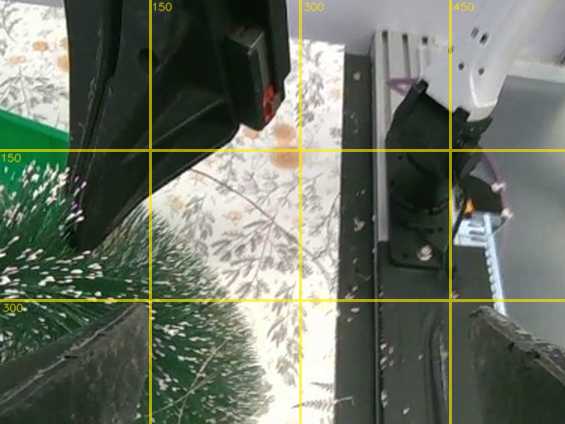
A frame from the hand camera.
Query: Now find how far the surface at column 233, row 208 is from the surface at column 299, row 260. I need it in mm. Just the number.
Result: 95
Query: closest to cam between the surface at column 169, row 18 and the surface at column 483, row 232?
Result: surface at column 169, row 18
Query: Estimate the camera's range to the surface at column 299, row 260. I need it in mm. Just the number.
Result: 601
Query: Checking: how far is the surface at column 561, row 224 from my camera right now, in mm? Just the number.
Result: 660
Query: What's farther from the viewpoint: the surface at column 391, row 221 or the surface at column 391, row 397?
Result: surface at column 391, row 221
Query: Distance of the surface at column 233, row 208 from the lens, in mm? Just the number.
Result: 637
